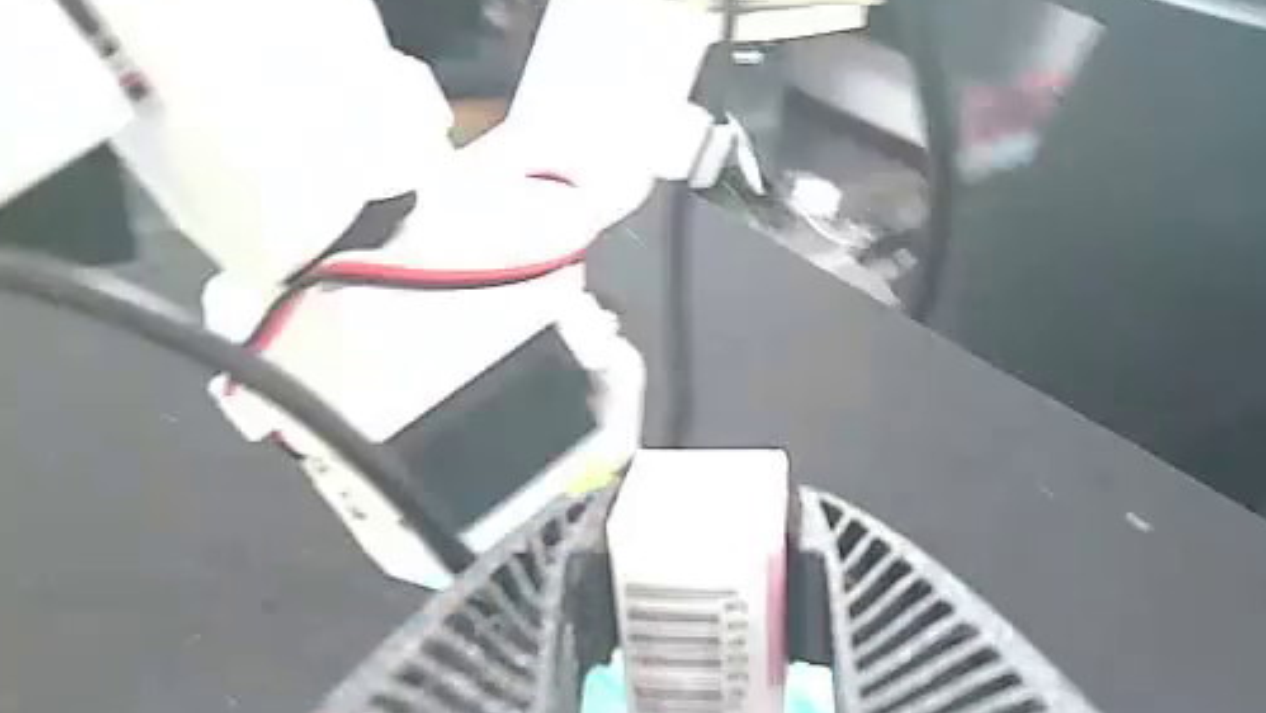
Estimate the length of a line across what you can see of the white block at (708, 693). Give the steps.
Actual size ≈ 1.7 cm
Edge pixels: (627, 693), (782, 693)
Size in pixels = 782 − 627 = 155 px
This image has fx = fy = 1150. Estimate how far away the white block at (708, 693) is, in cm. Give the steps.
Depth = focal length × actual size ÷ size in pixels = 1150 × 1.7 ÷ 155 = 12.6 cm
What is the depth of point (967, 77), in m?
0.821
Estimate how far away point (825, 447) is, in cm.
49.8
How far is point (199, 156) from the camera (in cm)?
16.7
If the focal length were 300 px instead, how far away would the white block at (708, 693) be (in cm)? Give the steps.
Depth = focal length × actual size ÷ size in pixels = 300 × 1.7 ÷ 155 = 3.3 cm
